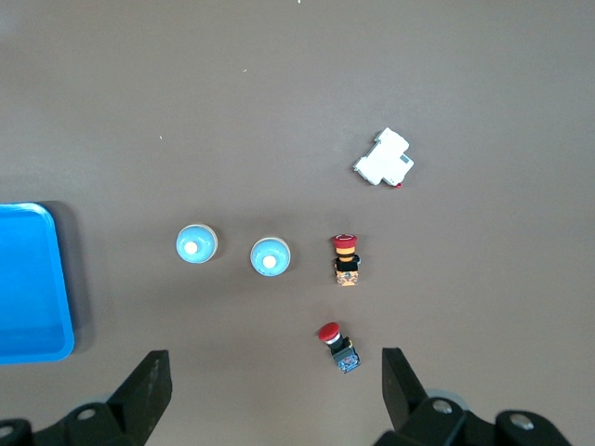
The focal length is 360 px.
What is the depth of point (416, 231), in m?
0.579
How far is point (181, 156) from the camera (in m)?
0.566
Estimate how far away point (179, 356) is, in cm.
61.7
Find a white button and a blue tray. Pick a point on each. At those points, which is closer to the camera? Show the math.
White button: pixel (270, 260), depth ≈ 54.9 cm
Blue tray: pixel (35, 325), depth ≈ 60.8 cm
Comparison: 54.9 < 60.8
Closer to the camera: white button
